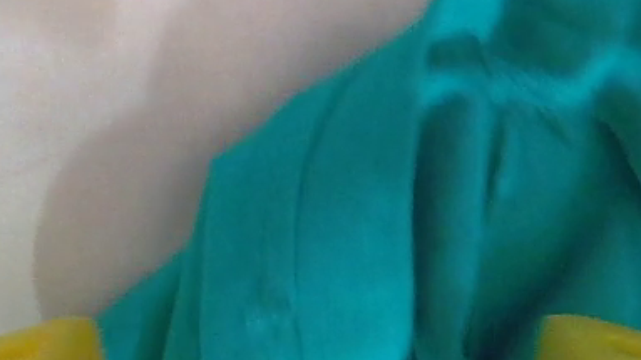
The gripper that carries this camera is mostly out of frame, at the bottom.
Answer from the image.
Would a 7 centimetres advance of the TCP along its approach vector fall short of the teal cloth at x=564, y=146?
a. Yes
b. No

b.

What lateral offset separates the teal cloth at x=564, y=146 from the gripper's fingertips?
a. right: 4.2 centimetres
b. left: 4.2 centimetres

a.

